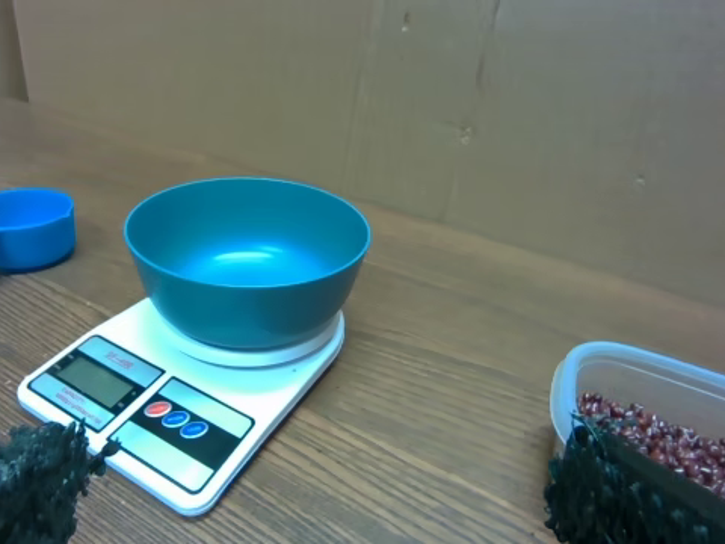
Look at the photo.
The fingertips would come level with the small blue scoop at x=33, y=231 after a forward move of 0.325 metres.
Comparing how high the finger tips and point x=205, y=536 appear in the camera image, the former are higher.
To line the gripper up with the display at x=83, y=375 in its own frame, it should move 0.158 metres left and 0.122 metres down.
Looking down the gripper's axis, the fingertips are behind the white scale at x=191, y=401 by 0.171 metres.
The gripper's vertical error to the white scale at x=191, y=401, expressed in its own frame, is 0.130 metres down.
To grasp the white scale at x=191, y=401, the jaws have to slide left.
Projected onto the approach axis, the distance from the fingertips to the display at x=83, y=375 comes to 0.186 metres.
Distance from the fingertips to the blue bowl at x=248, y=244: 0.337 metres.
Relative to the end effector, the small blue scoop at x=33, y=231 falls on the left.
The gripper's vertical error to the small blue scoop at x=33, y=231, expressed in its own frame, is 0.075 metres down.
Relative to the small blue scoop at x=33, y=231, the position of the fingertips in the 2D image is lower.
